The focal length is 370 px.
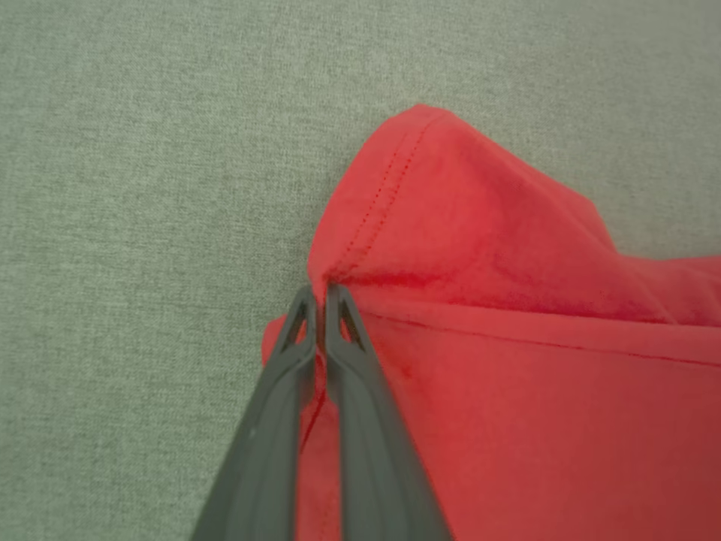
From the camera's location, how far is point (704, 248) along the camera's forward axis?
7.49 inches

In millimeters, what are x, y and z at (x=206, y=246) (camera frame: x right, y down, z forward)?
(-58, -9, 131)

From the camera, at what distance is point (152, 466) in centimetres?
11.4

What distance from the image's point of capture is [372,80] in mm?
166

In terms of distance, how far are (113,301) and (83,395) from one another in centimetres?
3.4

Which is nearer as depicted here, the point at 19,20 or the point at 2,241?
the point at 2,241

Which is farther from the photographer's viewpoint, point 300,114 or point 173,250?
point 300,114

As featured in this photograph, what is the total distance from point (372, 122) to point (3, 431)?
18.2cm

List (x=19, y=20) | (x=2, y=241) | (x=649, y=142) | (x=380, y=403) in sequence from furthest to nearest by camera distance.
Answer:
(x=649, y=142) → (x=19, y=20) → (x=2, y=241) → (x=380, y=403)

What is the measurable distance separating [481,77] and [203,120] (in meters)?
0.130

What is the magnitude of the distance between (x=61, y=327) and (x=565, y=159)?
0.222 m

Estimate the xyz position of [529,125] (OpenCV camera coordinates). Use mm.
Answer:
(77, -67, 180)

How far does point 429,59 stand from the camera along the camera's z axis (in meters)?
0.177

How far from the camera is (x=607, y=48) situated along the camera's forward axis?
0.213m

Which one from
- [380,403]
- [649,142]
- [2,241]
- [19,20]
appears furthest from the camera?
[649,142]

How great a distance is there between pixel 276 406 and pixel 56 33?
0.185 meters

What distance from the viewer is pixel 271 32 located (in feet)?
0.529

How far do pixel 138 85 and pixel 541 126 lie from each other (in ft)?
0.591

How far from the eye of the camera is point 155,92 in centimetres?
14.1

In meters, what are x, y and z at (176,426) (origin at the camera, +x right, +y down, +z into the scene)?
(-0.064, 0.055, 0.118)

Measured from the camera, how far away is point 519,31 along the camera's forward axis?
0.199m

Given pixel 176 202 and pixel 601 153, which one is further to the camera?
pixel 601 153

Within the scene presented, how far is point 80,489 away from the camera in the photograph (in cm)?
10.8
